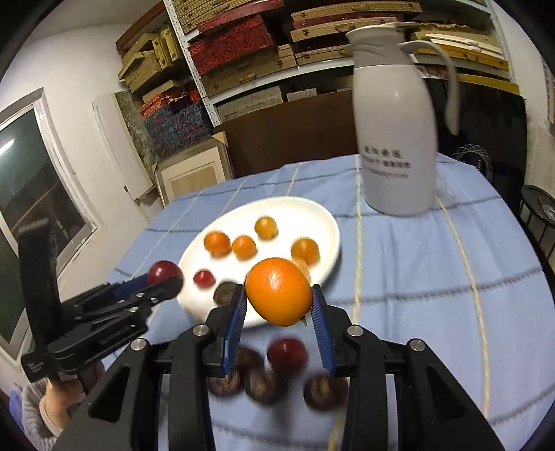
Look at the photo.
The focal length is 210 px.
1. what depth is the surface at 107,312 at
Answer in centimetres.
11.1
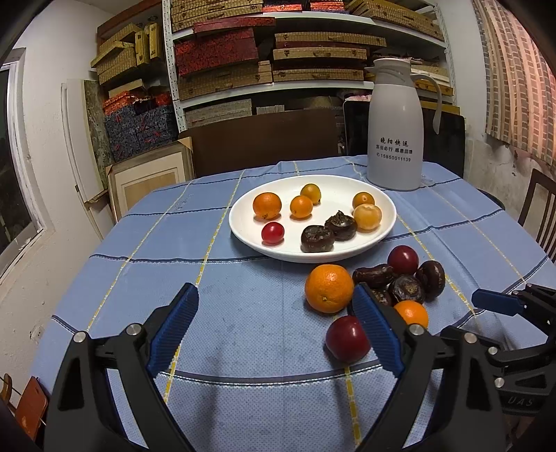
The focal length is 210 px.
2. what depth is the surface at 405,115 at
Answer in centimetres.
33.1
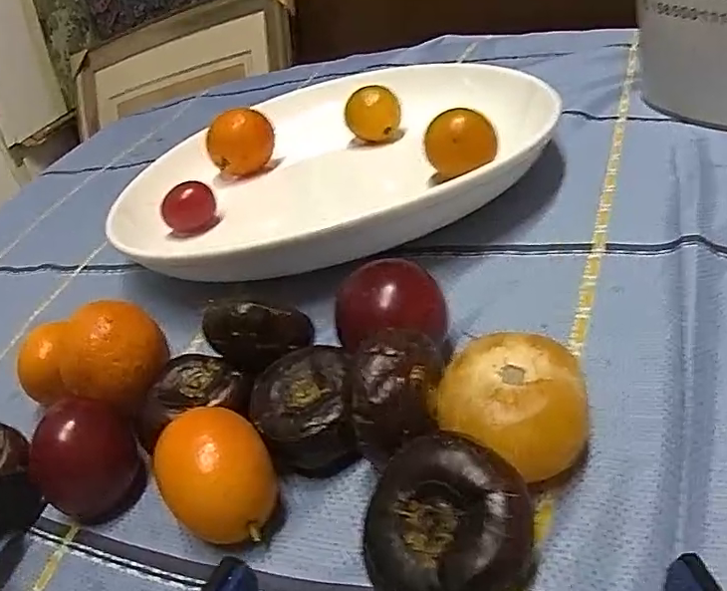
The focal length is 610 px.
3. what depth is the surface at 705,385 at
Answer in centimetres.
16.9
